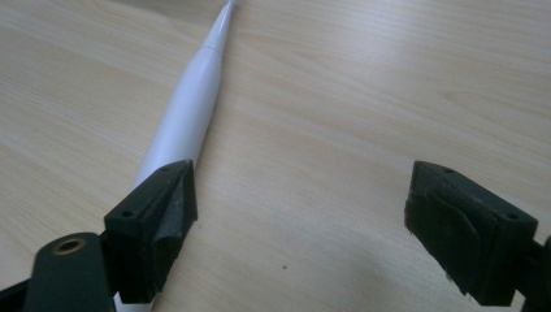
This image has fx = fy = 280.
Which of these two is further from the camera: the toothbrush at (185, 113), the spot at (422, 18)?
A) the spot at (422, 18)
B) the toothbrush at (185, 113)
A

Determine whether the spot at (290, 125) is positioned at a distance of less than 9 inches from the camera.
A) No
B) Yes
B

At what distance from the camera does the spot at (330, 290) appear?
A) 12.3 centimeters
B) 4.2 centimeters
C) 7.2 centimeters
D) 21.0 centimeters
A

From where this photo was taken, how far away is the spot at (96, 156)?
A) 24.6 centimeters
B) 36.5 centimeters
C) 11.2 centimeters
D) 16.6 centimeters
D

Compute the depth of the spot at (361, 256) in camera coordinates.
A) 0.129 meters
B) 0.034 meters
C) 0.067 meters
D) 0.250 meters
A

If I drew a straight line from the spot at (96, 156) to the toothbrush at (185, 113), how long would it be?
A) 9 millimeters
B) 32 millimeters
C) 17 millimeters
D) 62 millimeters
D

